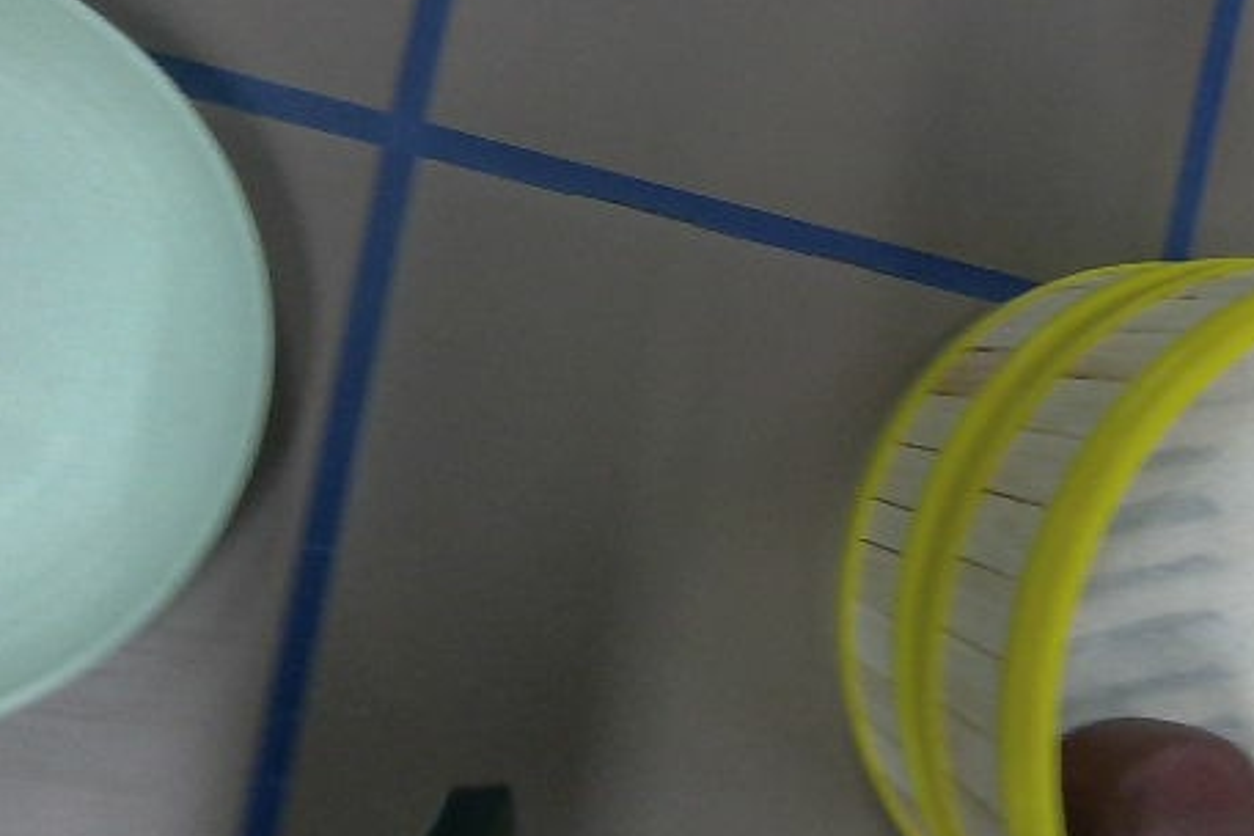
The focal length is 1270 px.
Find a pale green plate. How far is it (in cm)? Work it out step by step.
Location: (89, 284)
Endpoints: (90, 12), (90, 664)
Apparent span = 664 - 12 = 652 px
Real span ≈ 16.3 cm
Distance from the camera = focal length · real span / apparent span = 1270 · 16.3 / 652 = 31.8 cm
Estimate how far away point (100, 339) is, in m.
0.338
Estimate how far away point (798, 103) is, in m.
0.393
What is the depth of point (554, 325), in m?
0.372
